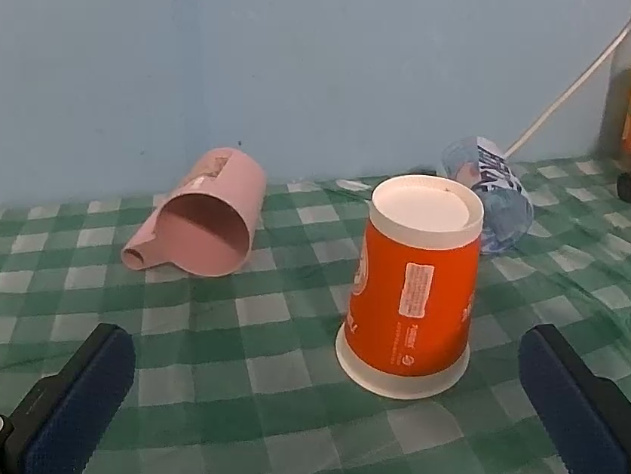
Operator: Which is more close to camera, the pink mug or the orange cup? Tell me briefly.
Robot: That's the orange cup.
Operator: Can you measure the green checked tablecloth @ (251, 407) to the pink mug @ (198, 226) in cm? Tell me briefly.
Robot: Best guess: 16.6 centimetres.
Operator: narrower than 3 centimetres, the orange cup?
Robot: No
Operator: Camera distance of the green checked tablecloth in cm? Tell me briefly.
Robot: Around 24.3 centimetres.
